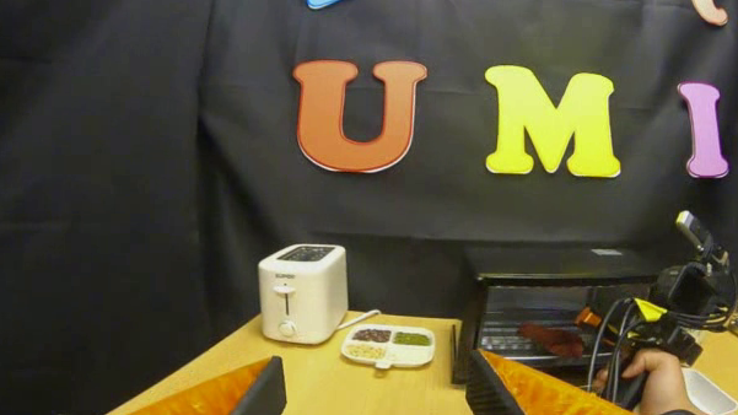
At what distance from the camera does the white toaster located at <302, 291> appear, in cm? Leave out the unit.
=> 60.8
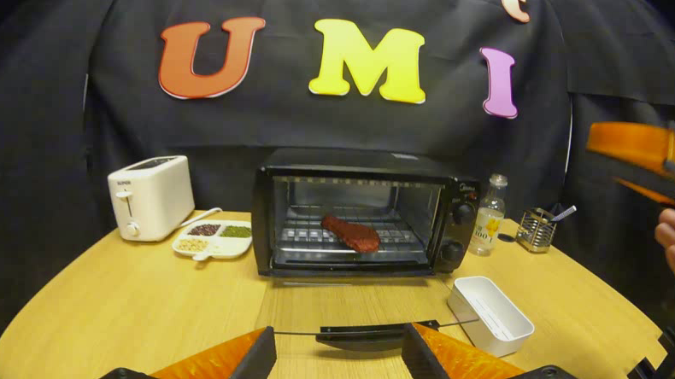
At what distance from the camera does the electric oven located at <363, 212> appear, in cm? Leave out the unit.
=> 58.2
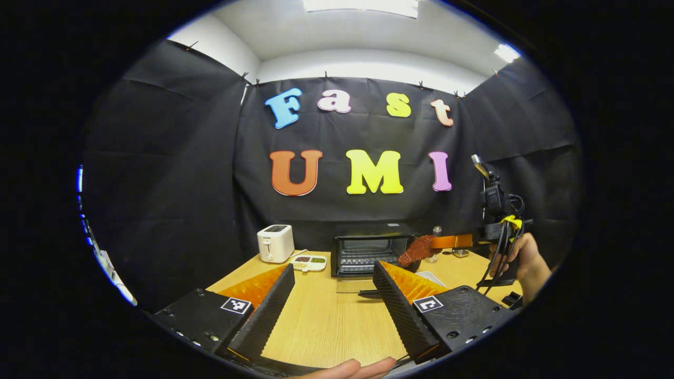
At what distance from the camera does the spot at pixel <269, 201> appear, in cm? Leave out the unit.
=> 92.0
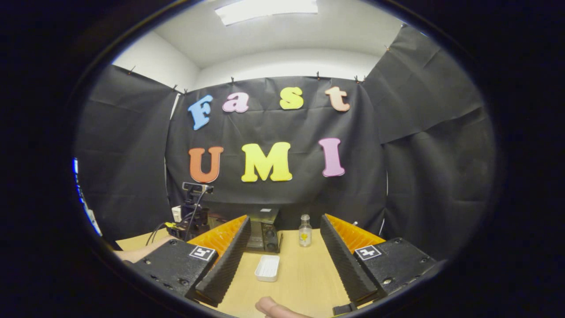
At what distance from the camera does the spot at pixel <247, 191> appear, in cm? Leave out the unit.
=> 96.0
